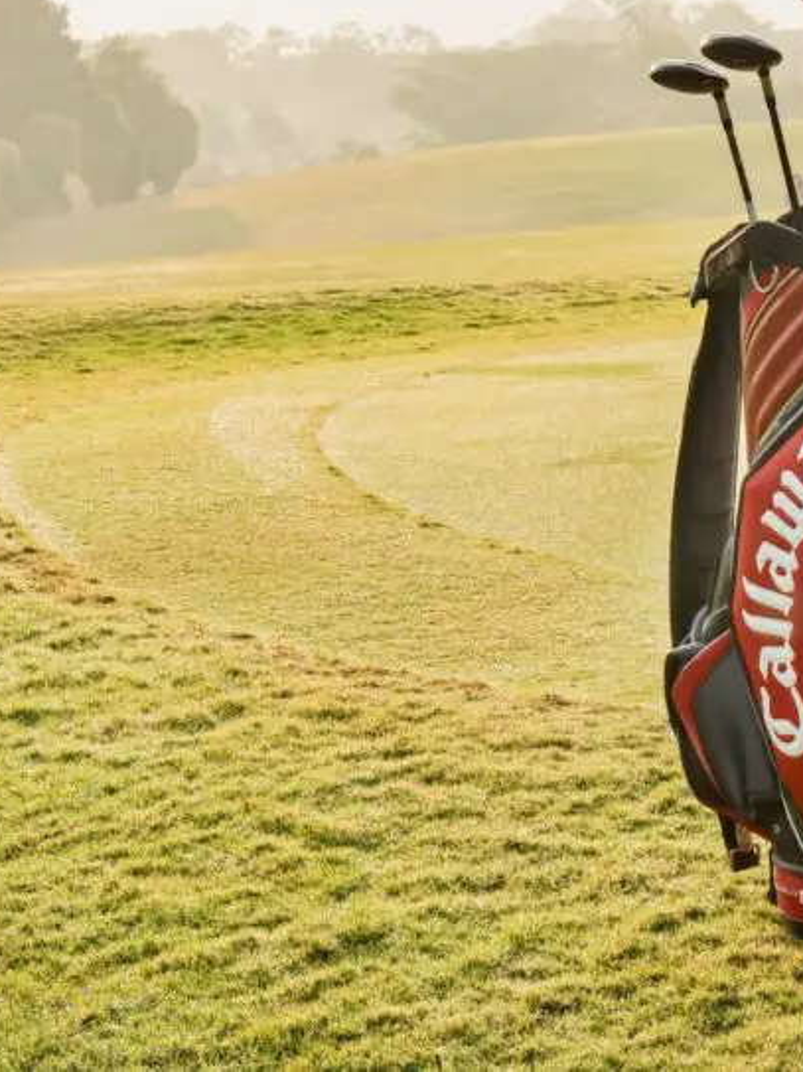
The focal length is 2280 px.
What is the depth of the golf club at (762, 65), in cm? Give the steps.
Endpoints: (704, 40), (799, 209)
True size ≈ 34.9 cm
Apparent size = √((799 − 704)² + (209 − 40)²) = 194 px
Depth = focal length × true size ÷ apparent size = 2280 × 34.9 ÷ 194 = 410.2 cm
